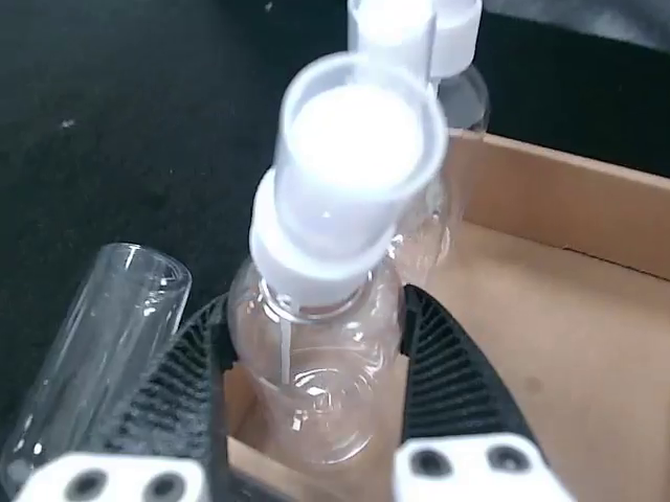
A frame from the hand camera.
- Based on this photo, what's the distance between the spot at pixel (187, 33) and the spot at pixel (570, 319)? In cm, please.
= 34.5
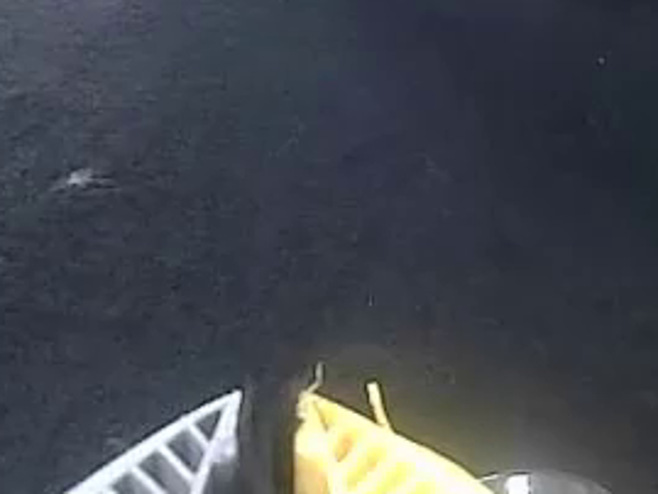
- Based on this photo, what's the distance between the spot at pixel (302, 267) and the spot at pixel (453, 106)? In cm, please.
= 9.5
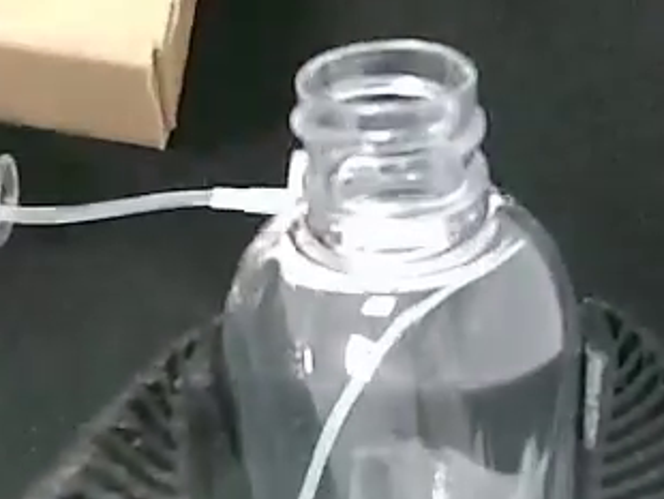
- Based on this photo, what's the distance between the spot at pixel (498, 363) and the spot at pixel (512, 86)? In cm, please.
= 14.4
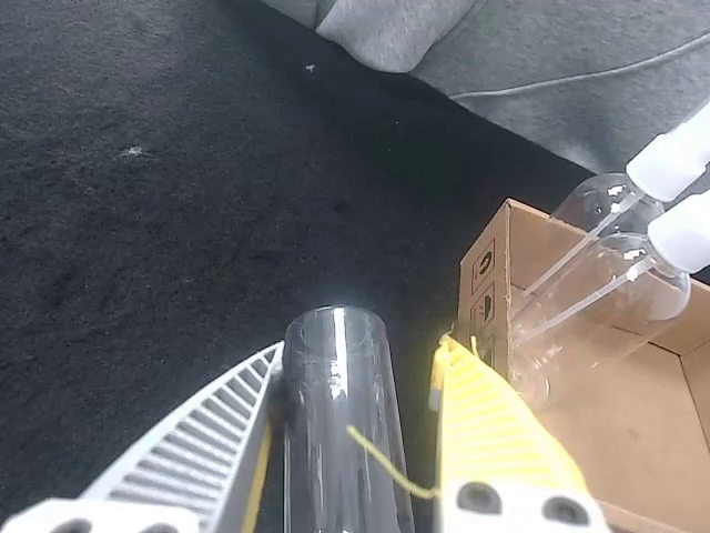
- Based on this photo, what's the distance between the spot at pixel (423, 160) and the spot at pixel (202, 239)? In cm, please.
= 18.1
